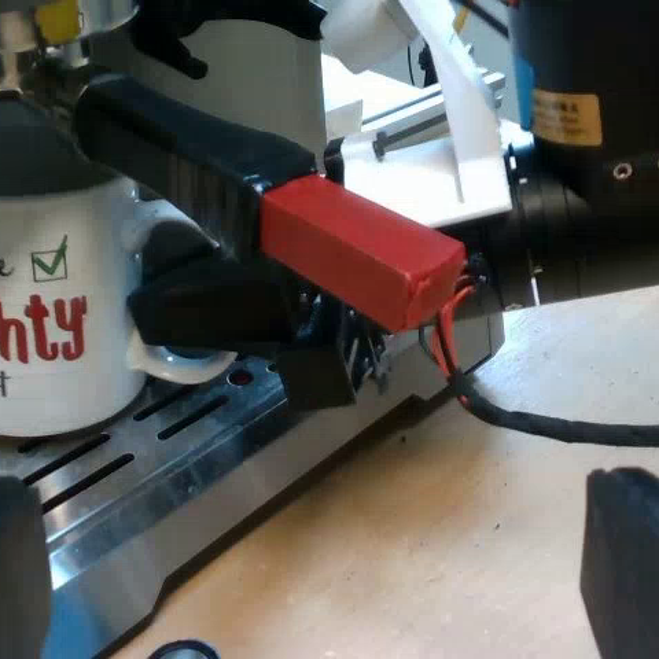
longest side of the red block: 5.0 centimetres.
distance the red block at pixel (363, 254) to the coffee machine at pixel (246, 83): 24.1 centimetres.
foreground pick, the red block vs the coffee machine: The red block.
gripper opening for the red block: 2.4 centimetres.
